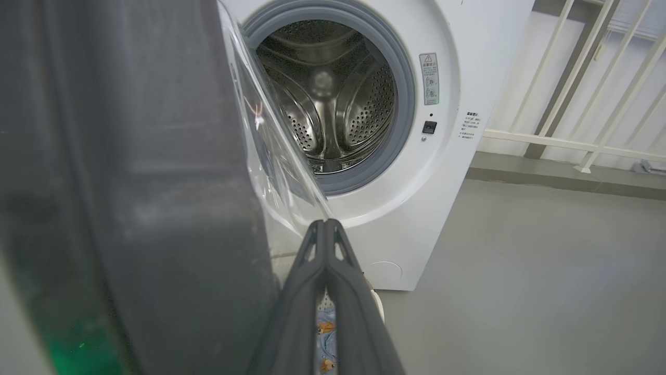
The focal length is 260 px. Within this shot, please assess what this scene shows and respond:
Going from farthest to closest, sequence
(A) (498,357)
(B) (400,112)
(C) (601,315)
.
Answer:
1. (C) (601,315)
2. (A) (498,357)
3. (B) (400,112)

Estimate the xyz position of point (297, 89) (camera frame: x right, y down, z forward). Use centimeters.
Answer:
(-9.4, -25.7, 71.1)

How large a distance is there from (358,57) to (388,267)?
1.695 feet

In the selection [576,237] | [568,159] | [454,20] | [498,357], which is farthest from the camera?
[568,159]

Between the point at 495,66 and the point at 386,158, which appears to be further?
the point at 386,158

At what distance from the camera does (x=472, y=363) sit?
0.543 meters

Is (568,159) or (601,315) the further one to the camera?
(568,159)

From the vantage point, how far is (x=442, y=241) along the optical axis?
0.861 metres

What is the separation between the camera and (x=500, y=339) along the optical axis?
0.593m

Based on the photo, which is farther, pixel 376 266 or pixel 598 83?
pixel 598 83

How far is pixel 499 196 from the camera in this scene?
1.149 metres

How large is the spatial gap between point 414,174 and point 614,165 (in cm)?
151.9

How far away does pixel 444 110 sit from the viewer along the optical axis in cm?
42.7

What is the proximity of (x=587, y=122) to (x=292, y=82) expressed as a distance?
139.5 cm

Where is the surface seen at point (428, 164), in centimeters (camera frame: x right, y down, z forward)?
(17.9, -3.3, 48.0)

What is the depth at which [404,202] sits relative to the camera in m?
0.511

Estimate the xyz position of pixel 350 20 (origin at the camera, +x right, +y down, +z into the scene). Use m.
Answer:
(0.025, -0.222, 0.350)

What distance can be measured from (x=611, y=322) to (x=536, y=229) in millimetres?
375

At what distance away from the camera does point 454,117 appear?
422mm

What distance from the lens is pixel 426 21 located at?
35.4cm

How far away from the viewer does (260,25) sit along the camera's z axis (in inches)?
14.07

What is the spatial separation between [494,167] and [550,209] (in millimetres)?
293

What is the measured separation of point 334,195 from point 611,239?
1.166 metres
